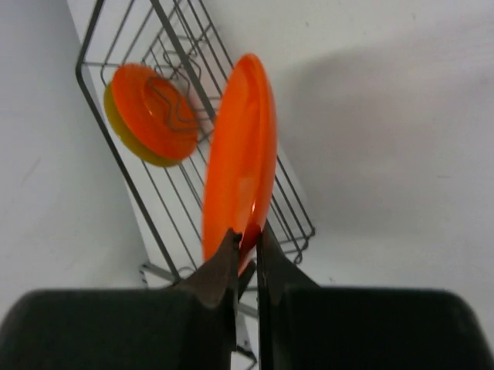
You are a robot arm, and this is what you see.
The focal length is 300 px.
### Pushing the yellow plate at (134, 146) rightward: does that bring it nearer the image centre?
yes

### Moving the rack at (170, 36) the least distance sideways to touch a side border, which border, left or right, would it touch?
left

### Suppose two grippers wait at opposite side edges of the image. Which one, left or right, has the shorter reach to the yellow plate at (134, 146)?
left

